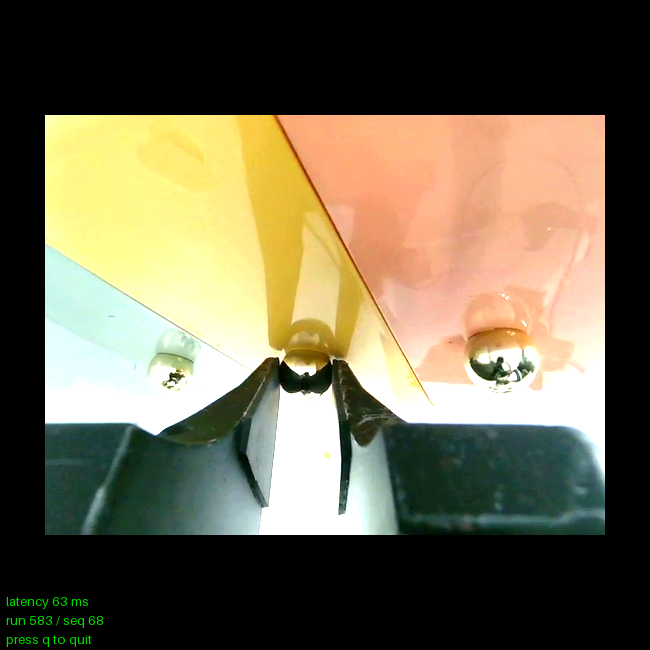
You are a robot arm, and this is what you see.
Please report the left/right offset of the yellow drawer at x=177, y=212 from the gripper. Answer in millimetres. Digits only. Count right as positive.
-30
